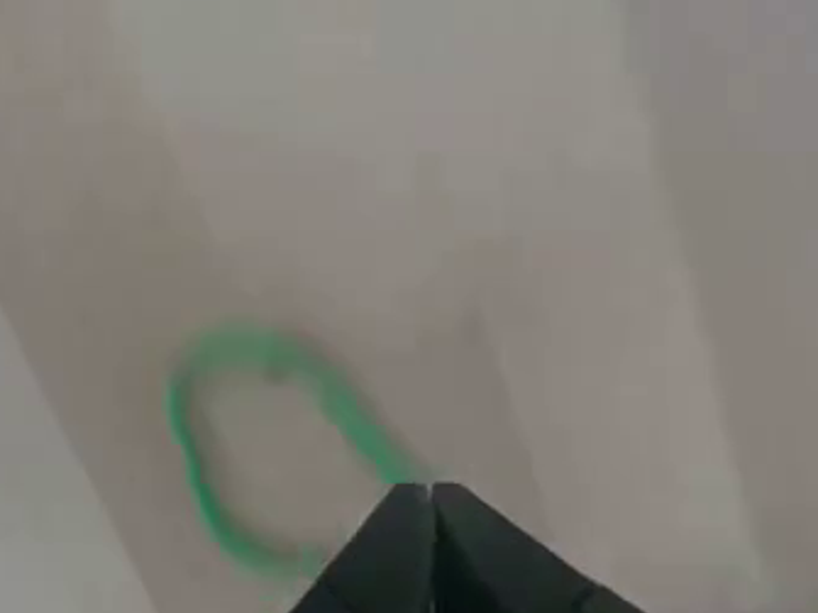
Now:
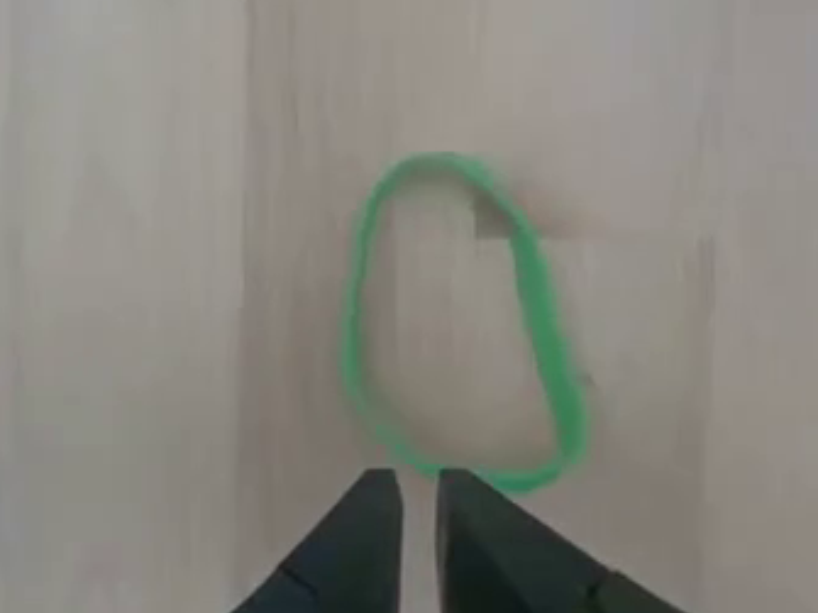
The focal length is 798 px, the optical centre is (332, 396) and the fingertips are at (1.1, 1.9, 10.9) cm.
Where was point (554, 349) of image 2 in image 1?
[386, 448]
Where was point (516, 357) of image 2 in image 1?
[354, 468]
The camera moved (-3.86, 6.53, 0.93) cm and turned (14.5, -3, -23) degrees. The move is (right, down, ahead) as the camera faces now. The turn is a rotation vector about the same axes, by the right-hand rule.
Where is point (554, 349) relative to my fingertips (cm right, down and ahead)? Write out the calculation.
Match in image 1: (386, 448)
Lens distortion: small
With the camera's turn undone = (386, 448) rotated by (-14.5, 3, 23) degrees = (363, 681)
Shift in y = 681 − 349 = 332 px
Pixels from centre = 681 − 396 = 285 px
Depth = (focal length × move down − pixels from centre × move ahead) ÷ shift = (798 × 6.53 − 285 × 0.93) ÷ 332 = (5210.94 − 265.05) ÷ 332 = 4945.89 ÷ 332 = 14.9 cm
Right of the camera = (x − centre x) × depth ÷ focal length = (554 − 332) × 14.9 ÷ 798 = 4.1 cm
Down from the camera = (y − centre y) × depth ÷ focal length = (349 − 396) × 14.9 ÷ 798 = -0.9 cm
From the fingertips = (right, down, depth) − fingertips = (4.1, -0.9, 14.9) − (1.1, 1.9, 10.9) = (3.0, -2.8, 4.0) cm
Between the fingers? no
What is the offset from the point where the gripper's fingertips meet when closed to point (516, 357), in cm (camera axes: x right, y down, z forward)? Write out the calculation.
Match in image 1: (354, 468)
Lens distortion: small
With the camera's turn undone = (354, 468) rotated by (-14.5, 3, 23) degrees = (324, 687)
Shift in y = 687 − 357 = 330 px
Pixels from centre = 687 − 396 = 291 px
Depth = (focal length × move down − pixels from centre × move ahead) ÷ shift = (798 × 6.53 − 291 × 0.93) ÷ 330 = (5210.94 − 270.63) ÷ 330 = 4940.31 ÷ 330 = 15.0 cm
Right of the camera = (x − centre x) × depth ÷ focal length = (516 − 332) × 15.0 ÷ 798 = 3.5 cm
Down from the camera = (y − centre y) × depth ÷ focal length = (357 − 396) × 15.0 ÷ 798 = -0.7 cm
From the fingertips = (right, down, depth) − fingertips = (3.5, -0.7, 15.0) − (1.1, 1.9, 10.9) = (2.4, -2.6, 4.1) cm
Between the fingers? no
